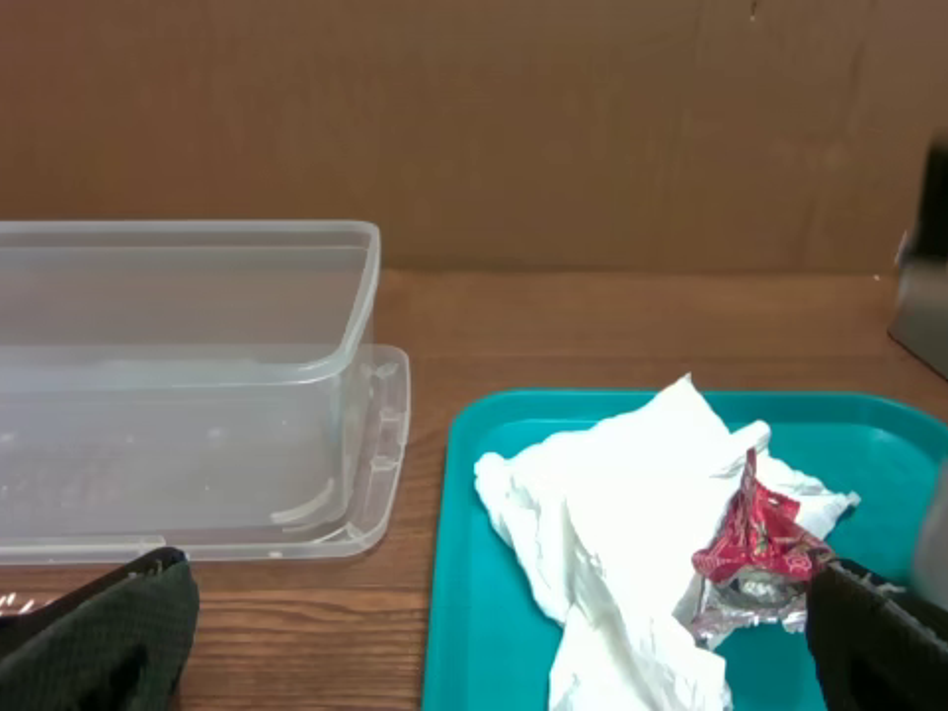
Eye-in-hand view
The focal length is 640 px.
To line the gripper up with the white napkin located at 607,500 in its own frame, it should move 5 cm to the right and 13 cm down.
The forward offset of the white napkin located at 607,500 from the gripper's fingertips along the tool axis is 18 cm.
